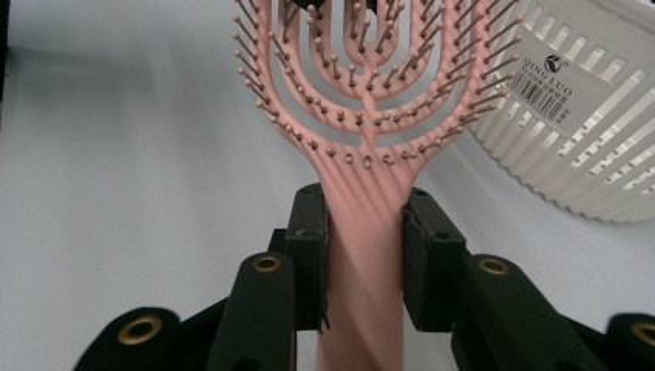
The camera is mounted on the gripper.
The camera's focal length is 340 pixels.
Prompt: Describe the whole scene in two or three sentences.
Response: A black two-jawed gripper is closed around the handle of a pink hairbrush with a vented, open-patterned head. A white slotted plastic basket with a label sits at the upper right. Everything is over a plain pale surface.

Prompt: Let me know the depth of point (518,167). Tell me briefly.
Response: About 18.7 centimetres.

Prompt: Point (91,93) — depth? Tell me briefly.
Response: About 22.0 centimetres from the camera.

Prompt: Need depth of the brush handle at (363,262) from the camera. Tell me briefly.
Response: Close to 8.4 centimetres.

Prompt: Quick one: point (388,274) or point (617,76), which is farther out from the camera? Tell me briefly.
Response: My answer is point (617,76).

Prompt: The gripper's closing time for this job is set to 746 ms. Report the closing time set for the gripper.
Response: The gripper's closing time is set to 746 ms.

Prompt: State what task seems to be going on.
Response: The gripper seems to be picking up or moving a hairbrush, perhaps to or from the basket.

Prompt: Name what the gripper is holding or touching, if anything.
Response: It is holding a pink hairbrush by its handle.

